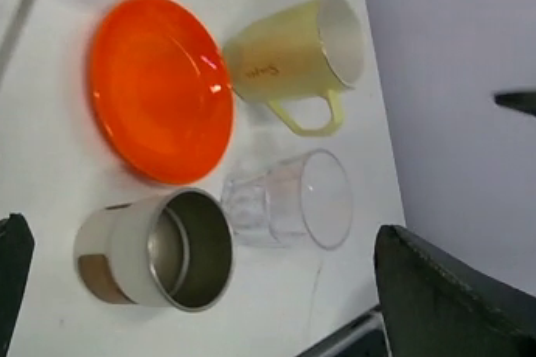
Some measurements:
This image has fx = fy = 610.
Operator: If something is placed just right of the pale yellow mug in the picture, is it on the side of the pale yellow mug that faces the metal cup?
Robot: No.
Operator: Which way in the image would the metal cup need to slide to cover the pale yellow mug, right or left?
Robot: Right.
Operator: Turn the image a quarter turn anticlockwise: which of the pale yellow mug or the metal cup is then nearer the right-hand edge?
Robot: The metal cup.
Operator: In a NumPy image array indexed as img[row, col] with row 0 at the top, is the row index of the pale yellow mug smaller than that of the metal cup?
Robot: Yes.
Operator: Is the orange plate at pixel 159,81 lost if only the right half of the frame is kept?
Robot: Yes.
